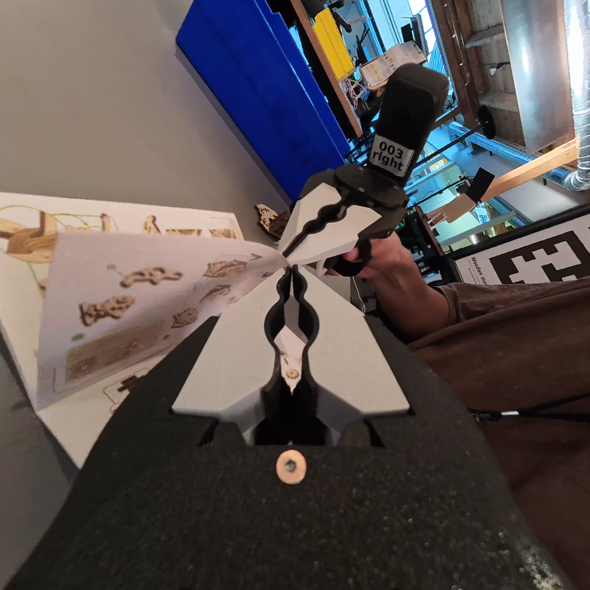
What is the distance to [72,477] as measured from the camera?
10.1 cm

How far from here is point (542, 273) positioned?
0.541m

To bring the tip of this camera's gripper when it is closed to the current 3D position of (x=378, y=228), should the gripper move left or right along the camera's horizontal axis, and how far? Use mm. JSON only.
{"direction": "right", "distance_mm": 67}

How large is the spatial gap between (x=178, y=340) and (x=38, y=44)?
20.9 cm

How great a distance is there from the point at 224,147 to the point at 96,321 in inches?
11.20

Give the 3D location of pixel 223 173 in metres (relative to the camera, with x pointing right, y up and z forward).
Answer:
(-0.081, 0.138, 0.280)

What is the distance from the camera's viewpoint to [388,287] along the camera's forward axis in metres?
0.402

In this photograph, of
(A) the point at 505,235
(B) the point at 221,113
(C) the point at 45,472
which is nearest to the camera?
(C) the point at 45,472

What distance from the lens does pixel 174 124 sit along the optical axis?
24.2 centimetres

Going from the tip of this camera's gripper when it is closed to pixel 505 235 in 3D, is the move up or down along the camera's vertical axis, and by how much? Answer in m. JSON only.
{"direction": "up", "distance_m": 0.129}

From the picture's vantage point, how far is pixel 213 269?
0.408ft

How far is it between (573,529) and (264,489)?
340 millimetres

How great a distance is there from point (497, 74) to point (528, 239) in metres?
6.955

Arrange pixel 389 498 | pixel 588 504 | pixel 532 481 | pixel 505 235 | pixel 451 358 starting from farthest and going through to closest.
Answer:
pixel 505 235 → pixel 451 358 → pixel 532 481 → pixel 588 504 → pixel 389 498

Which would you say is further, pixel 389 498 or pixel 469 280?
pixel 469 280

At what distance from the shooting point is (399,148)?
0.219 metres

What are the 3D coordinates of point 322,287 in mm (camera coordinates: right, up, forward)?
(13, 3, 115)

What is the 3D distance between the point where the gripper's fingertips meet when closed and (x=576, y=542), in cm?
32.9

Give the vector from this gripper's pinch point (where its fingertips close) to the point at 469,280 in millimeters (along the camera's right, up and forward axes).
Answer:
(434, 22, 465)

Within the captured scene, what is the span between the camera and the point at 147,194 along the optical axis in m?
0.183

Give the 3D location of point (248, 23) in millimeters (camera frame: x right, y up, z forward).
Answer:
(-52, 303, 276)

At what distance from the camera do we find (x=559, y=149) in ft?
10.415

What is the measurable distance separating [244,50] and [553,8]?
178.98 inches

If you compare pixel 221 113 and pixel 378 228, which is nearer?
pixel 378 228

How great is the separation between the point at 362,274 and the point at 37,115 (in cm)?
34.4

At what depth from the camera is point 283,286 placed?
0.120 metres

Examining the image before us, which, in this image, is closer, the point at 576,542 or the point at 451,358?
the point at 576,542
